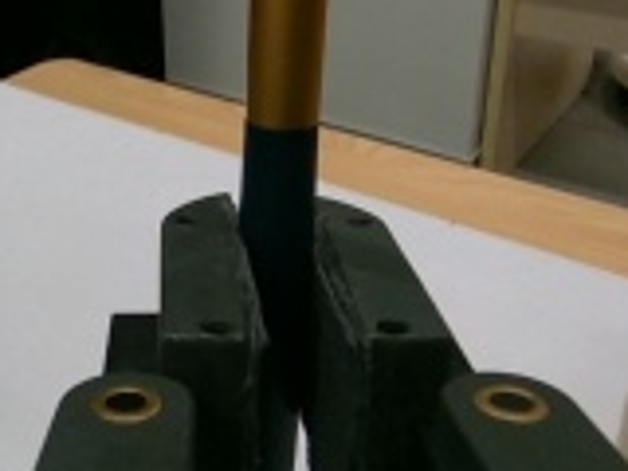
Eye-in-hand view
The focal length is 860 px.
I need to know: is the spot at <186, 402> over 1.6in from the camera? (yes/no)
yes
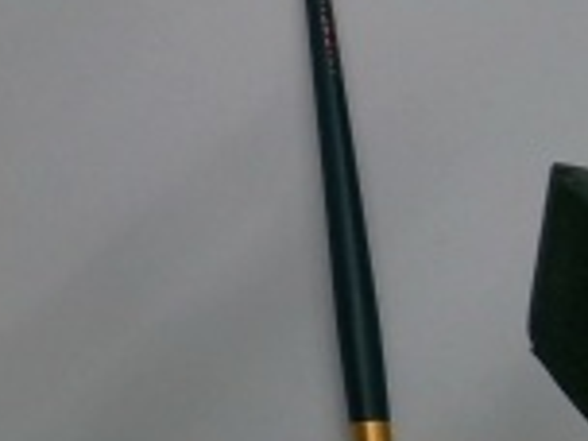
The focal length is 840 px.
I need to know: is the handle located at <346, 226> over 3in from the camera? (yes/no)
yes
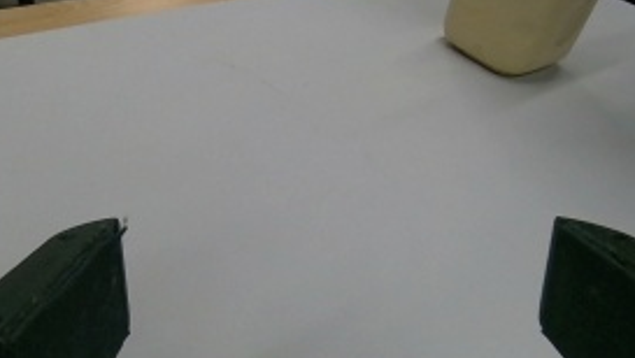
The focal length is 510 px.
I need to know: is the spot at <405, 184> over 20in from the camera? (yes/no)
no
